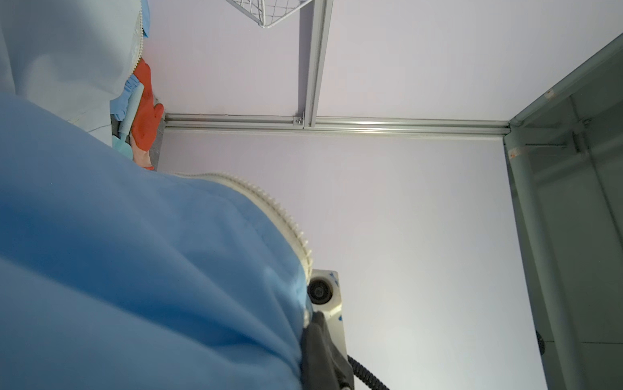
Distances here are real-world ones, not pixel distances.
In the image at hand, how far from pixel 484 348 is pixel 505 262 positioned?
20.1 cm

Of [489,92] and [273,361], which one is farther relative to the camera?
[489,92]

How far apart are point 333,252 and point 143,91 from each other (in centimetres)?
54.9

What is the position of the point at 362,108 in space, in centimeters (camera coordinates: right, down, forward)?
(13.0, -21.0, 71.3)

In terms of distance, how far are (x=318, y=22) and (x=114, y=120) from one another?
1.325 ft

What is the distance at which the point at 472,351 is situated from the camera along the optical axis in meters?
0.669

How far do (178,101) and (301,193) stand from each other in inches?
15.56

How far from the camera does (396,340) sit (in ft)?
2.163

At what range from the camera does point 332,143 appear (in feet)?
2.515

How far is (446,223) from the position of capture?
739mm

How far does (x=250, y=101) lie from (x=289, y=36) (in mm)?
209

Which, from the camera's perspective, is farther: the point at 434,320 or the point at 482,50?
the point at 434,320

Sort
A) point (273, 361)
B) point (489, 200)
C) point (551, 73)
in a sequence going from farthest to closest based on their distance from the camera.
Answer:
1. point (489, 200)
2. point (551, 73)
3. point (273, 361)

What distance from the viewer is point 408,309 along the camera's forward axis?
0.679 m

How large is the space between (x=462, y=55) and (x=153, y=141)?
696mm

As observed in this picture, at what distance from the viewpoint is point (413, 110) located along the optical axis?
728 mm

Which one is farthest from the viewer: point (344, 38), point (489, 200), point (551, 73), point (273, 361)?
point (489, 200)

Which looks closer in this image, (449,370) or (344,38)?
(344,38)

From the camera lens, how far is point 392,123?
2.497 feet

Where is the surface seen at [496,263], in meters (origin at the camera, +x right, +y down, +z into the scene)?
(0.457, 0.159, 0.725)

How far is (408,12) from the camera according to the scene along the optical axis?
0.482m

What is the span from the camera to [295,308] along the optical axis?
0.287 feet

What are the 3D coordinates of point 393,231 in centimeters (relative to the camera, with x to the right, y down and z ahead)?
(20.7, 8.7, 72.2)
